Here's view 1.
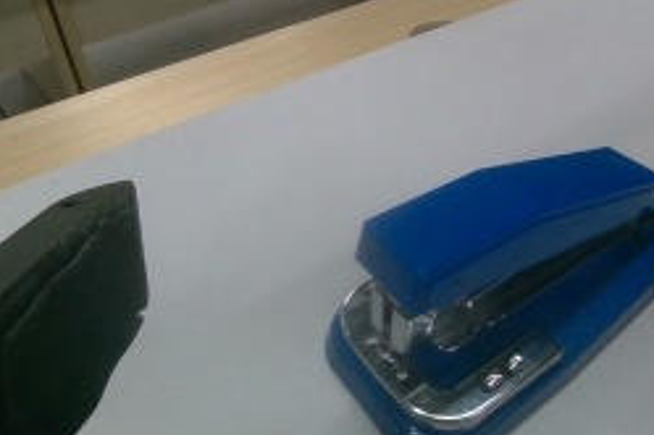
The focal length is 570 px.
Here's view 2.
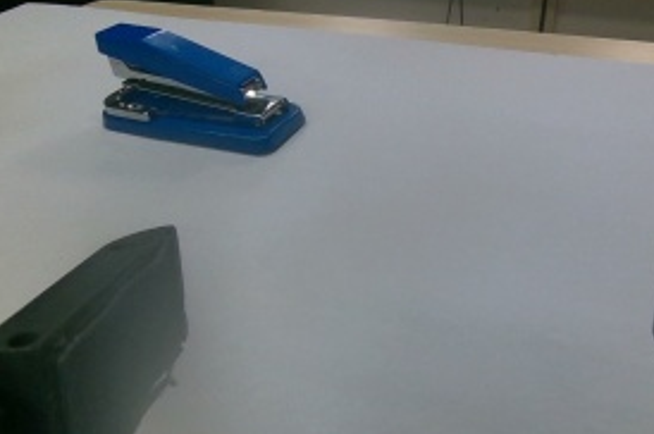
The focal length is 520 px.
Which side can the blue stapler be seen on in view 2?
left

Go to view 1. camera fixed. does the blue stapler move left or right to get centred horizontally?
left

